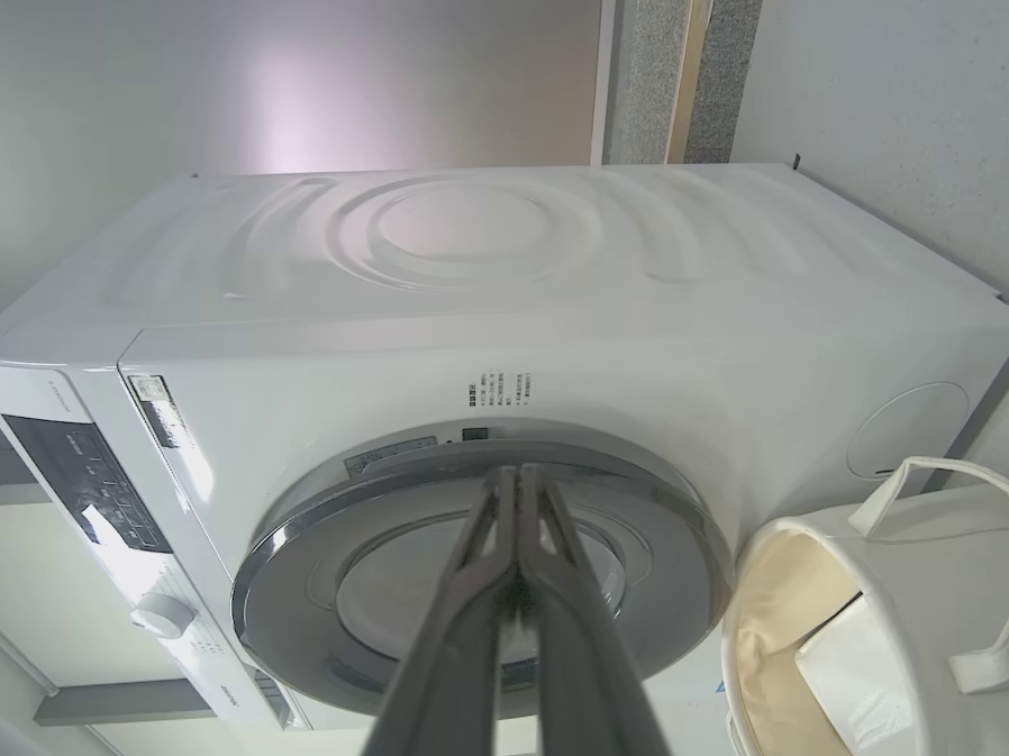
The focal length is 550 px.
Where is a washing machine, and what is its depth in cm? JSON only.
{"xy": [321, 340], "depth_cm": 40.5}
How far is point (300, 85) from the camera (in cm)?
109.0
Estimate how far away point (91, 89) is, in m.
1.039
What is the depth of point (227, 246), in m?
0.534
